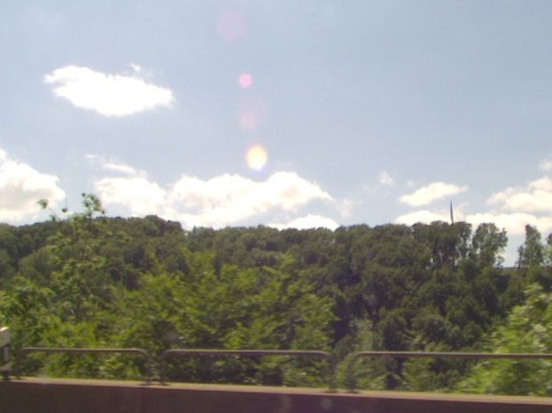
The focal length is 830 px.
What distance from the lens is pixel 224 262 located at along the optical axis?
17.0 meters

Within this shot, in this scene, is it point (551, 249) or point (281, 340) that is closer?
point (281, 340)

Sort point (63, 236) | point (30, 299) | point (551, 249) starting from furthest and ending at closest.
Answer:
point (63, 236) → point (30, 299) → point (551, 249)

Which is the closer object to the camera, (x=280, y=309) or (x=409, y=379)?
(x=409, y=379)

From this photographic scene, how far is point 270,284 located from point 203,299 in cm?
160

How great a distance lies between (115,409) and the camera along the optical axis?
9.64 metres

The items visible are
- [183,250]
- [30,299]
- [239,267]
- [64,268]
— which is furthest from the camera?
[64,268]

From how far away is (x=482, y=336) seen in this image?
15.9 m

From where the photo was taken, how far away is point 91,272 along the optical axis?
30008 millimetres

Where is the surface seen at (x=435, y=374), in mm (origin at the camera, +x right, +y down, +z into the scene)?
(3008, 3049, 15314)

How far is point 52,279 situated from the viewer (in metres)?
30.2

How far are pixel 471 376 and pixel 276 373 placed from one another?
4.33 m

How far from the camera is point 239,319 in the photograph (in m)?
17.4

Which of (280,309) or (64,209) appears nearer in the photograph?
(280,309)

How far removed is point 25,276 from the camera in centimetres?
2707

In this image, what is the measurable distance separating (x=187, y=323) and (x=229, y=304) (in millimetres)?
3304

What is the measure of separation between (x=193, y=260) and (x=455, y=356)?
1121 centimetres

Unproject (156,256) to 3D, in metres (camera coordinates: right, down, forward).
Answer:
(-2.82, 1.14, 19.65)

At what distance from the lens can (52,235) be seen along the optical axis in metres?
31.2

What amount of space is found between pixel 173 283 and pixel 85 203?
14464 mm

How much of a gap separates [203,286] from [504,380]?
20.3ft

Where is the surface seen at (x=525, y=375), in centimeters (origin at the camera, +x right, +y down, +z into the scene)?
(469, 305, 1517)

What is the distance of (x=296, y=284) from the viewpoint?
57.9 feet
